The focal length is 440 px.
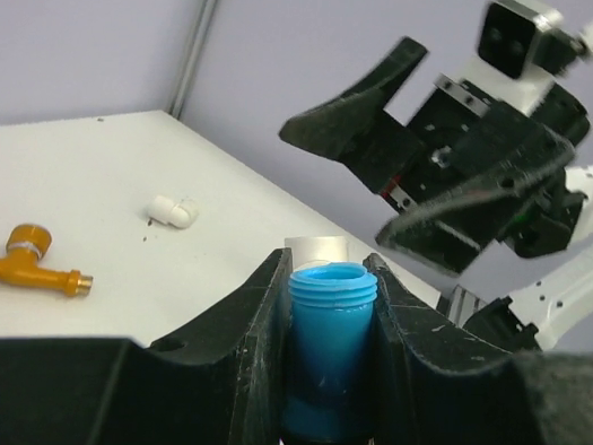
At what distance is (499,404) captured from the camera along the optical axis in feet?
0.122

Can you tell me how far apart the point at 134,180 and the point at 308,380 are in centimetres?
67.6

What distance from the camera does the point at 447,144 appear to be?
299 mm

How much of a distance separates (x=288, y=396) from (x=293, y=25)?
86.4 centimetres

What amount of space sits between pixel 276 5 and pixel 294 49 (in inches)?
3.62

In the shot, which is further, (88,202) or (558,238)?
(88,202)

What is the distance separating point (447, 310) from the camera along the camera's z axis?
798 millimetres

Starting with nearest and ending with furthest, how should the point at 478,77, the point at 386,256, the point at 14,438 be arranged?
the point at 14,438, the point at 478,77, the point at 386,256

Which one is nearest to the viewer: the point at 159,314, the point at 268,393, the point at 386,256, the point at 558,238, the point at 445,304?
the point at 268,393

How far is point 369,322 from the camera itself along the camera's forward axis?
10.2 cm

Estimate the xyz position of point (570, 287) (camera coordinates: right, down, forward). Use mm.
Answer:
(315, 75, 487)

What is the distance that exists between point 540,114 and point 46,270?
484 millimetres

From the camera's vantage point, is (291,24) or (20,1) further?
(291,24)

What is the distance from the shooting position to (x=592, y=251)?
19.54 inches

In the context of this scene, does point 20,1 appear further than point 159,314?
Yes

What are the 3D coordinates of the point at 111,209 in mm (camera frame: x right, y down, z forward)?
(-259, -19, 632)

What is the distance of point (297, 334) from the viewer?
0.335 feet

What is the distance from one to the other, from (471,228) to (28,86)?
28.40 inches

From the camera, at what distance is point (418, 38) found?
76.0cm

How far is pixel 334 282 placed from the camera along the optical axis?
101 mm

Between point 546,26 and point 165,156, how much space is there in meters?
0.694

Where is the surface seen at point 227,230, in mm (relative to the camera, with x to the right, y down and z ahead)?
(-108, 13, 705)

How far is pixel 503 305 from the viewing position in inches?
20.47
